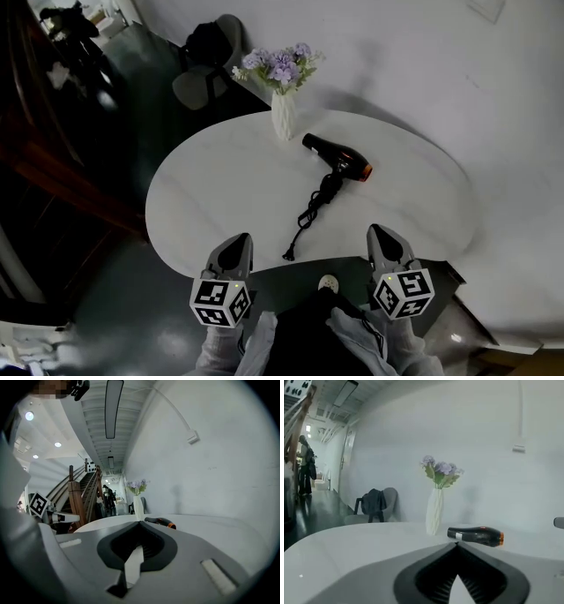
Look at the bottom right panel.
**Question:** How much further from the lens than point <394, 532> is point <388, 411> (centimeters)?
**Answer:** about 101.3cm

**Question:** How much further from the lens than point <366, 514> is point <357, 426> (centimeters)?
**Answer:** about 99.5cm

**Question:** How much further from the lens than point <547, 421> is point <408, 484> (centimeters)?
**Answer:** about 80.2cm

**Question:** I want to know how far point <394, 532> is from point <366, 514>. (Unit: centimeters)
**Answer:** about 99.5cm

